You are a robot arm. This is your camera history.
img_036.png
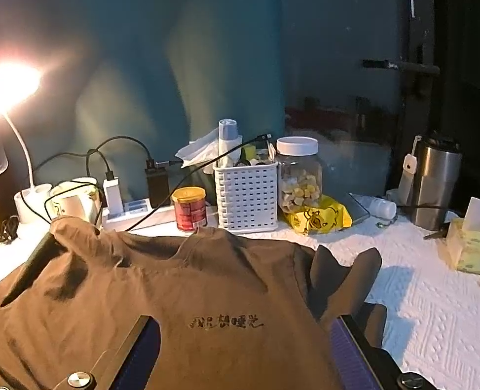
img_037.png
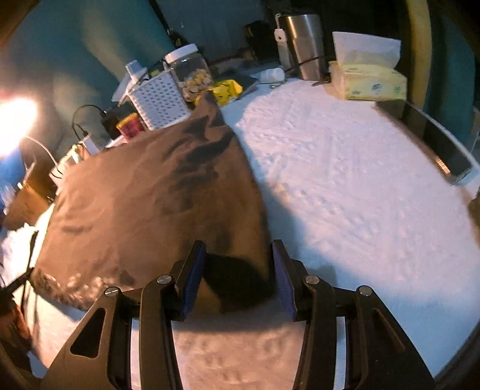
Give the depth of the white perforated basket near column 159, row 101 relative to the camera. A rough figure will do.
31 centimeters
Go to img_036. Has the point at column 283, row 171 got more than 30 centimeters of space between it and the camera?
yep
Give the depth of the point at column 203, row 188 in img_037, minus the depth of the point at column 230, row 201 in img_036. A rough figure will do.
-30 centimeters
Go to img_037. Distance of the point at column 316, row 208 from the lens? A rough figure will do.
14 centimeters
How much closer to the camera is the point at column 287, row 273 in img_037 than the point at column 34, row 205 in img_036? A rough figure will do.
43 centimeters
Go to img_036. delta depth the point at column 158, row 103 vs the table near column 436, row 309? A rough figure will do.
20 centimeters
